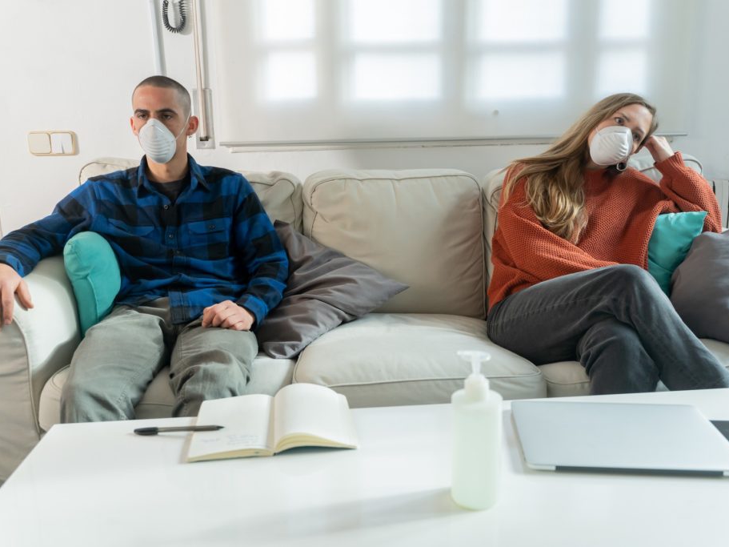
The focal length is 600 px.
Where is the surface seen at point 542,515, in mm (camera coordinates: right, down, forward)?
(207, 280, 696)

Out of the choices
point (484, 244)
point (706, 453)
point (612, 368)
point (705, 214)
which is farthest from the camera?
point (484, 244)

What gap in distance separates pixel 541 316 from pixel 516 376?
18cm

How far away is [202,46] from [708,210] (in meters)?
1.74

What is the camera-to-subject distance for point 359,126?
2233mm

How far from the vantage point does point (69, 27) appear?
2.11 metres

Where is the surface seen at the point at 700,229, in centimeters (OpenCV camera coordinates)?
(92, -12, 164)

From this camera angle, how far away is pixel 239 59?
7.07 ft

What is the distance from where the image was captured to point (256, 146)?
2.22 meters

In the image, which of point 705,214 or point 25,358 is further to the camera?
point 705,214

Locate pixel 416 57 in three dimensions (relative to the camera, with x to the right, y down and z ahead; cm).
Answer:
(19, -78, 219)

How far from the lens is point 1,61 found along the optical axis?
2103 millimetres

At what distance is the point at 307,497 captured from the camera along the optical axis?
74 cm

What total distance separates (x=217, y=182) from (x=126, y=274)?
36 cm

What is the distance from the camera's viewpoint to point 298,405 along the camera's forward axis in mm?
914

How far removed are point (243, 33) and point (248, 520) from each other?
186cm

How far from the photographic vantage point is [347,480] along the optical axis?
779mm

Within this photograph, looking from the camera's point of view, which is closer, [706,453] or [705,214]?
[706,453]

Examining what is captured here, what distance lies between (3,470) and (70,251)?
520mm

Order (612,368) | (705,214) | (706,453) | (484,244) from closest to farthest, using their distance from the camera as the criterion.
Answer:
(706,453) → (612,368) → (705,214) → (484,244)

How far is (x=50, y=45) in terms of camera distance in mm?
2111

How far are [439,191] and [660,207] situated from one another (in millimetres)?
647
